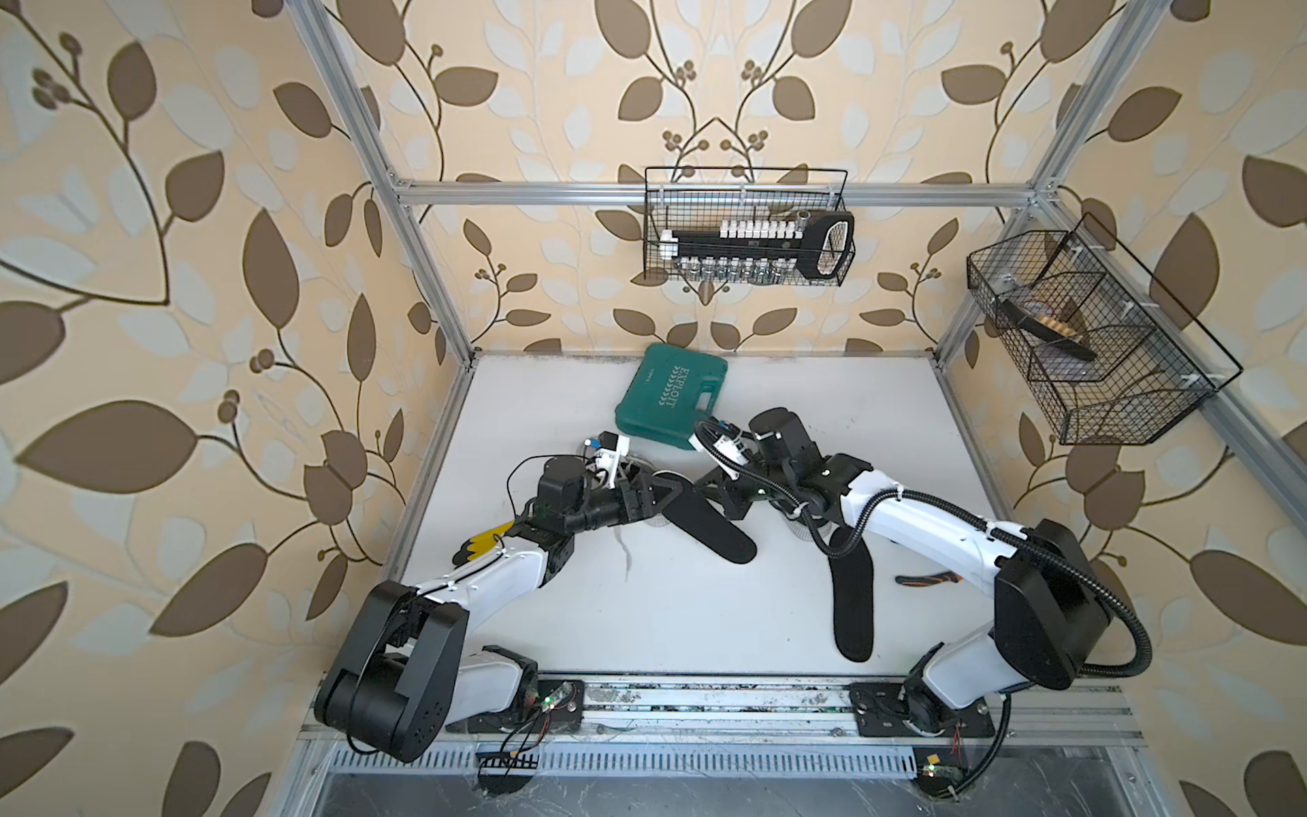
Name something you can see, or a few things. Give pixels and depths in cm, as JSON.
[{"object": "black socket bit holder", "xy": [822, 246], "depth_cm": 85.8}, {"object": "brush in right basket", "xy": [1042, 320], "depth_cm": 76.3}]
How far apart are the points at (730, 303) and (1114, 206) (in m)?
0.68
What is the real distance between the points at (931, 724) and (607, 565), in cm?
53.7
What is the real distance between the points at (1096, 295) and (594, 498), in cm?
83.5
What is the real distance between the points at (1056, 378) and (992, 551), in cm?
44.7
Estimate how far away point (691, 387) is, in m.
1.11
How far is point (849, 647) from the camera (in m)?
0.80
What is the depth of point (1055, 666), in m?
0.44
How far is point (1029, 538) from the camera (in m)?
0.47
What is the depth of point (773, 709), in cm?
76.4
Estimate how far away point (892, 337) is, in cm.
122.8
